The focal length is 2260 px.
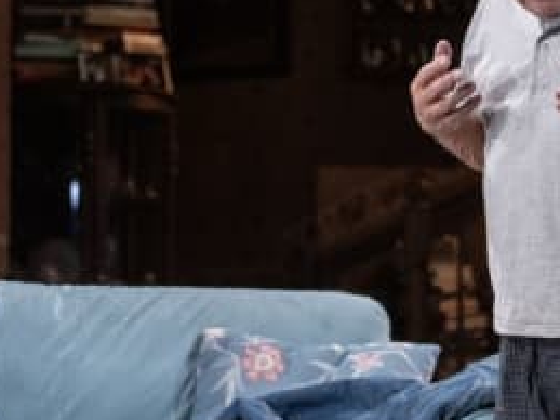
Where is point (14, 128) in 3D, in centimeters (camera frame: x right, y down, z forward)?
(-130, -40, 1101)

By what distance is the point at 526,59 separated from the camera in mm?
2870

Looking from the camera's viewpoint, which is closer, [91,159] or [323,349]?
[323,349]

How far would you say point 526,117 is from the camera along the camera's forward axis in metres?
2.84

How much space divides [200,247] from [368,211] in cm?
102

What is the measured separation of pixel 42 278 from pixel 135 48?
49.0 inches

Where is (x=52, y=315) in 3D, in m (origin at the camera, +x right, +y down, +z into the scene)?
(-0.50, 0.23, 5.01)

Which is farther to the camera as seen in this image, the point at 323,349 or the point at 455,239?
the point at 455,239

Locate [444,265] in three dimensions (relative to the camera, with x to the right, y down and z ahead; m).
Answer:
(0.84, 0.28, 11.79)

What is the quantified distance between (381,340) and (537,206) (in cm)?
244

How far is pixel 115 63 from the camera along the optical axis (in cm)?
1095

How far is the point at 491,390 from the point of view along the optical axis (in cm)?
443

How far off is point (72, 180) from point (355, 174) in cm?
207

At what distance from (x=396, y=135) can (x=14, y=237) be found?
256cm

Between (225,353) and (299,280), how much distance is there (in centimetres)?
725

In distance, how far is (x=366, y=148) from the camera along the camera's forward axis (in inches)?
489

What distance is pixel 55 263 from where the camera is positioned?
10.7 metres

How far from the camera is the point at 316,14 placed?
12.5 meters

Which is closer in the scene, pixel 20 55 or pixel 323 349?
pixel 323 349

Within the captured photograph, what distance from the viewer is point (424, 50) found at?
12408mm

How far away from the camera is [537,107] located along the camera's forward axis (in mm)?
2830
